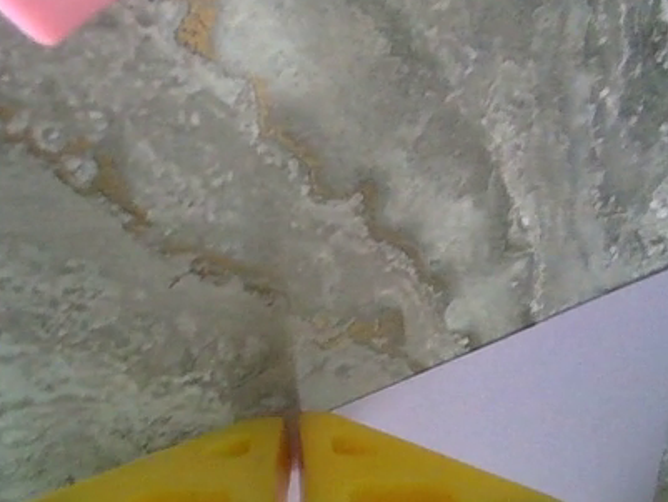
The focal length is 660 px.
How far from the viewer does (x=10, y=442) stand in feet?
0.240

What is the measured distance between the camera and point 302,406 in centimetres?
9.4

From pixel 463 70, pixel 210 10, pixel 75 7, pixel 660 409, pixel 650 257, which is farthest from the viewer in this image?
pixel 660 409

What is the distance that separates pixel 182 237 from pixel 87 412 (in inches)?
0.94

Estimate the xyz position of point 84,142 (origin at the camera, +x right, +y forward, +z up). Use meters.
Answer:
(-0.026, 0.065, 0.011)

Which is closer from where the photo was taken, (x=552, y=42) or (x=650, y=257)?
(x=552, y=42)

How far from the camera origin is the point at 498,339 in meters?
0.111

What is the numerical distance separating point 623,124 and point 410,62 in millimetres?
45

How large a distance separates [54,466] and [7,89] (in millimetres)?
45

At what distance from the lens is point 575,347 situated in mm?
124

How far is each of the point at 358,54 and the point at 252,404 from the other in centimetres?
4.8

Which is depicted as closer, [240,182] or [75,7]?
[75,7]

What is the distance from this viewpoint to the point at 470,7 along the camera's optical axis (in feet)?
0.274

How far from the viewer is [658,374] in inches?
5.62

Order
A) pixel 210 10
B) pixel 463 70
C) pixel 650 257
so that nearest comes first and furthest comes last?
1. pixel 210 10
2. pixel 463 70
3. pixel 650 257

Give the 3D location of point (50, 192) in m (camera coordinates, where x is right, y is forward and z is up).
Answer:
(-0.029, 0.065, 0.006)

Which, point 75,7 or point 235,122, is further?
point 235,122

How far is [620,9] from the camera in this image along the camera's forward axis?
0.098 m

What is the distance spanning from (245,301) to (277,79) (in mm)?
28

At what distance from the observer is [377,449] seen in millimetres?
80

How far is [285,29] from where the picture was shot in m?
0.072

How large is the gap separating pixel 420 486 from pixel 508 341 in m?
0.046

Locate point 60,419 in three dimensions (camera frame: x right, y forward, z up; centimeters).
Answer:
(-3.2, 7.5, -2.0)
